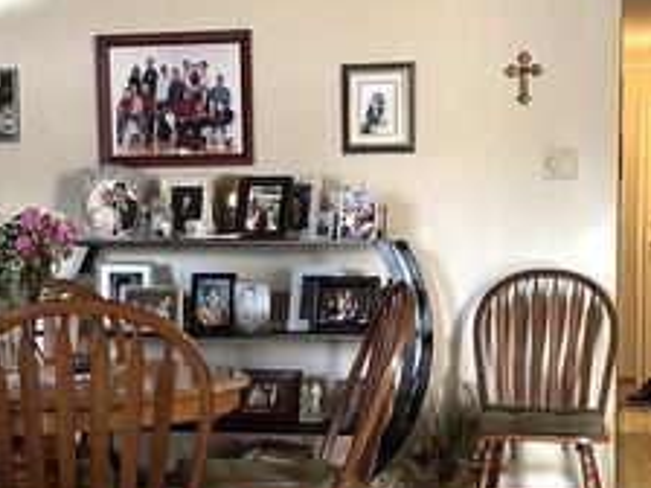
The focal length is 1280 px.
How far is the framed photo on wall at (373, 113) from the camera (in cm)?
447.7
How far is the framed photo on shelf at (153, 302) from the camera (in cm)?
449.2
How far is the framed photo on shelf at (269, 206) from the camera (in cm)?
446.9
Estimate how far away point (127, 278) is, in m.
4.588
